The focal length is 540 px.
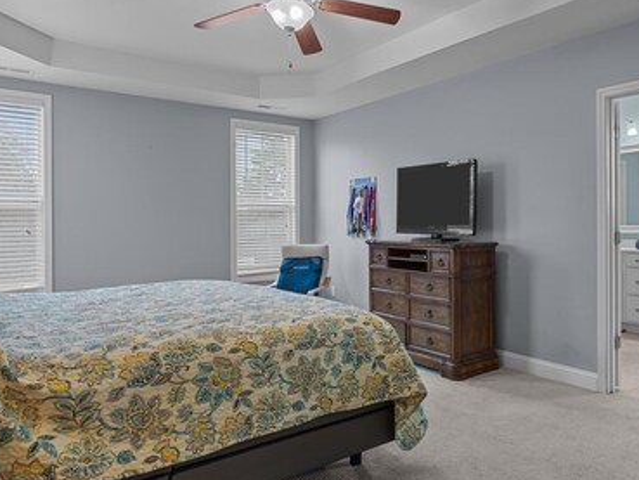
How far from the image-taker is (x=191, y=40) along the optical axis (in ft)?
14.9

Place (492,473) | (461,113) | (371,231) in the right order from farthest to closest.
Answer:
(371,231), (461,113), (492,473)

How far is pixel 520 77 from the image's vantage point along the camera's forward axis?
402 cm

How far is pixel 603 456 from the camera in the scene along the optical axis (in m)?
2.62

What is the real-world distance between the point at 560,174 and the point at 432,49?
4.47 ft

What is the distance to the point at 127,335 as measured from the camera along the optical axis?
7.32 ft

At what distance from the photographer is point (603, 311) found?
349 cm

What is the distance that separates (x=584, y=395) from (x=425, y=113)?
2.82 m

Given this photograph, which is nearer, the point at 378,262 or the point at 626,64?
the point at 626,64

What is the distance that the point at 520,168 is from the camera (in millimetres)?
4059

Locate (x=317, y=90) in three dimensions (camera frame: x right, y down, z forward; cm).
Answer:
(1, -153, 547)

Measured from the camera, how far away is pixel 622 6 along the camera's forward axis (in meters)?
3.00

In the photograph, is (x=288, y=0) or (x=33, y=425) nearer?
(x=33, y=425)

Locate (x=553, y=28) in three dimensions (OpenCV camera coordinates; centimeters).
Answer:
(159, -144, 342)

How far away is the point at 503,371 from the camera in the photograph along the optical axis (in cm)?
415

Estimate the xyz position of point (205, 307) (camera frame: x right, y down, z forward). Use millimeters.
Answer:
(-552, 332, 2790)

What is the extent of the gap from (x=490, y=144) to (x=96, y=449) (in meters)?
3.55

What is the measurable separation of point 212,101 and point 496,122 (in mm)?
2962

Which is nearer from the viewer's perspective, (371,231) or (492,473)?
(492,473)

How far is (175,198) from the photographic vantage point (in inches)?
224

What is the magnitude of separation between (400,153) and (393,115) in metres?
0.42

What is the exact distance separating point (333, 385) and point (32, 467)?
3.67 feet

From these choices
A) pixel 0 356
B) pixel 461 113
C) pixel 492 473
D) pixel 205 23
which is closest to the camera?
pixel 0 356
